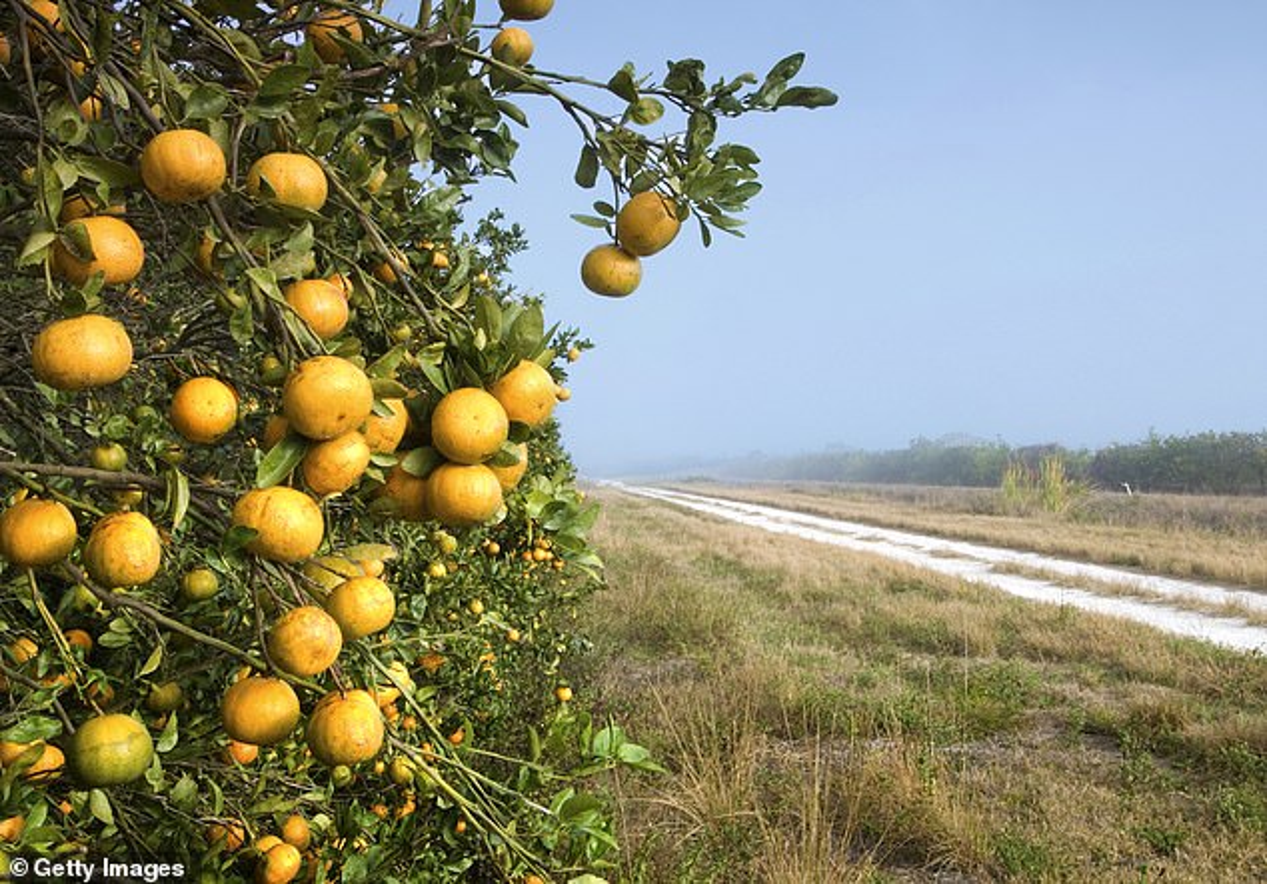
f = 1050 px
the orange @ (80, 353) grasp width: 0.075 m
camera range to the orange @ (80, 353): 0.780 m
